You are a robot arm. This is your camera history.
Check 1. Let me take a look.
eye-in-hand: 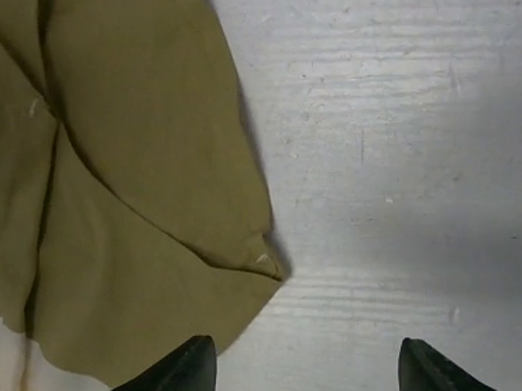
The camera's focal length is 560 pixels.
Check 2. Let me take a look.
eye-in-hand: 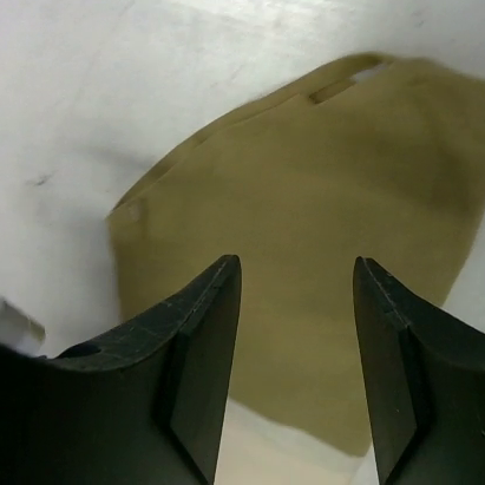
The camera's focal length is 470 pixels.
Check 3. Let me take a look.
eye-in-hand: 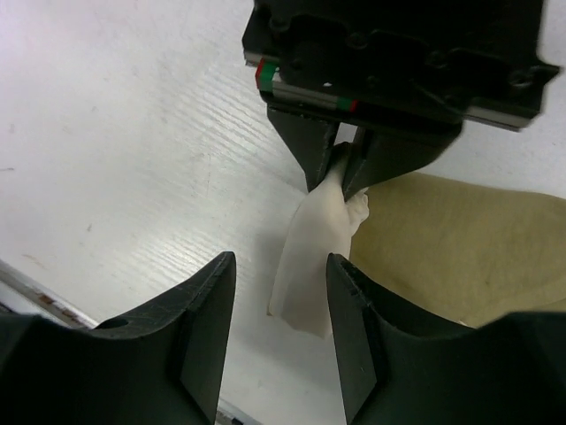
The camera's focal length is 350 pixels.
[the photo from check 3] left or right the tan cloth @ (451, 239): right
